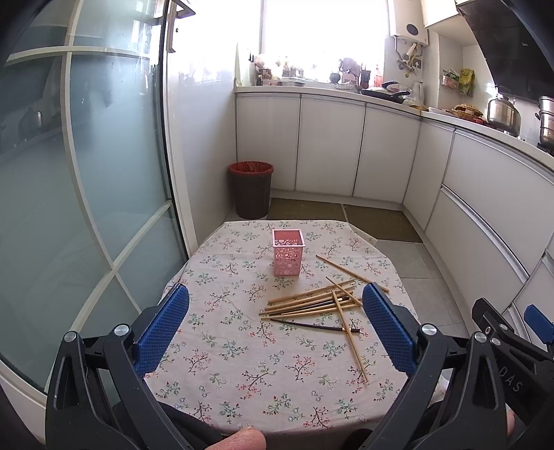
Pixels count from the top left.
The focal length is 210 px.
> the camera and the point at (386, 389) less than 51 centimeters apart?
yes
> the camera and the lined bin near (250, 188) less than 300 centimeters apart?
yes
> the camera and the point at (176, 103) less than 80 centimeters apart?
yes
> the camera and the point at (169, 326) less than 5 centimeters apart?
no
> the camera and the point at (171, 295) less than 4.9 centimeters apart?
no
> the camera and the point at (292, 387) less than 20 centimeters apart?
no
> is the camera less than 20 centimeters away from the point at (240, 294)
no
